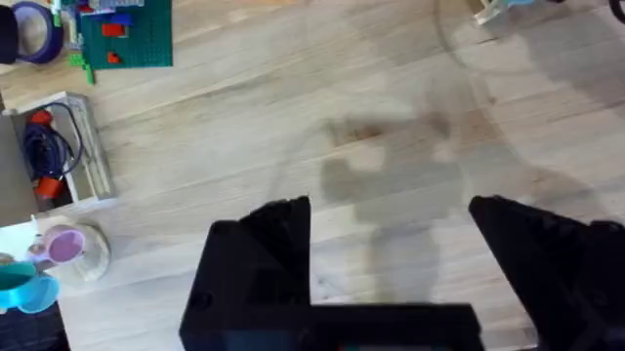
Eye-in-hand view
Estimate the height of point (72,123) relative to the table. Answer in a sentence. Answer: Measured up from the table, point (72,123) is at 3.4 cm.
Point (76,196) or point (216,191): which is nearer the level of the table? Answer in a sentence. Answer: The one that's lower is point (216,191).
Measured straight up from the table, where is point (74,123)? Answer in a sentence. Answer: Relative to the table, the height of point (74,123) is 4.5 cm.
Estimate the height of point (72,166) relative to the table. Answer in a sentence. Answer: Point (72,166) is 4.4 cm above the table.
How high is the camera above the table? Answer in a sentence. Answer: The lens's height over the table is 54.7 cm.
